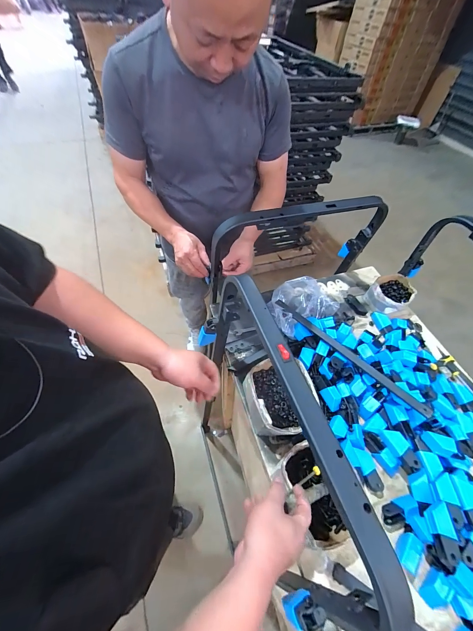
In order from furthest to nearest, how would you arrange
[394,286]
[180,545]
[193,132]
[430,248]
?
[430,248] → [180,545] → [394,286] → [193,132]

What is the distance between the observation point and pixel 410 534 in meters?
0.51

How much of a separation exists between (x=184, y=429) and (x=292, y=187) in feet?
5.09

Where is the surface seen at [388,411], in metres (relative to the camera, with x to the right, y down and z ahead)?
(0.365, 0.229, 0.626)

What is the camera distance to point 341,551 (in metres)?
0.51

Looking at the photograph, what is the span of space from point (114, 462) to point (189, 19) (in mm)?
673

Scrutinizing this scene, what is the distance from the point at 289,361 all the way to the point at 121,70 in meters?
0.70

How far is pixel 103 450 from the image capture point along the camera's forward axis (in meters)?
0.26

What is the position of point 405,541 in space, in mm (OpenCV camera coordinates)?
(322, 428, 505)

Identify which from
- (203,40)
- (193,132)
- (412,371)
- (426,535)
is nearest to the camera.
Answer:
(203,40)

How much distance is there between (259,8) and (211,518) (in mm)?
1539

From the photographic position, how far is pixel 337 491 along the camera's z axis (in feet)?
0.90

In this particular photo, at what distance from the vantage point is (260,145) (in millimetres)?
693

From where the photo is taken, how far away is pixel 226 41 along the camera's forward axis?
1.446 feet

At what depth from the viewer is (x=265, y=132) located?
0.68 meters

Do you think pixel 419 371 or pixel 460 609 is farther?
pixel 419 371

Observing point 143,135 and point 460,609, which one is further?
point 143,135

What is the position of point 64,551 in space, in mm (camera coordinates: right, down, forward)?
(-121, 167, 193)

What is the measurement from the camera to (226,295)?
0.55 metres

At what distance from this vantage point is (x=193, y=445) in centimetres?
131.2

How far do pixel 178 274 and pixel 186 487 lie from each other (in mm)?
965

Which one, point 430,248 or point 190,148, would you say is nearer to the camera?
point 190,148

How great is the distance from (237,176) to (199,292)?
0.50 m
